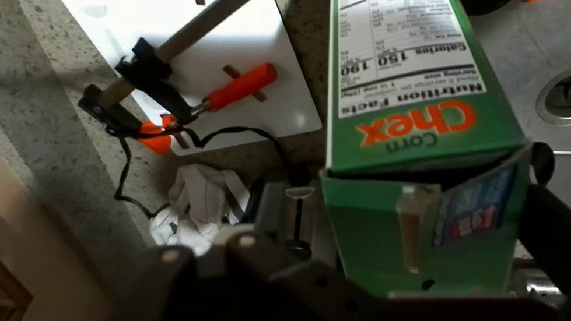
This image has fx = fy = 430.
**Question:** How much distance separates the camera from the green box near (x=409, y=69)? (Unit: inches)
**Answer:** Roughly 6.1 inches from the viewpoint.

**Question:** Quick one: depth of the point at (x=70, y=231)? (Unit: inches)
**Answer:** Roughly 21.4 inches.

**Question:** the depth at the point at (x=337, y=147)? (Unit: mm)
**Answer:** Roughly 141 millimeters from the viewpoint.

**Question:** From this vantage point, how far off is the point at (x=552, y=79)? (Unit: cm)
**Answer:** Roughly 61.1 centimeters from the viewpoint.

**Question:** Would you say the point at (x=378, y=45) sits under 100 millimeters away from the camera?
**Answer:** no

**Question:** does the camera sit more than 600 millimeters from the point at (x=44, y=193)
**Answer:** no

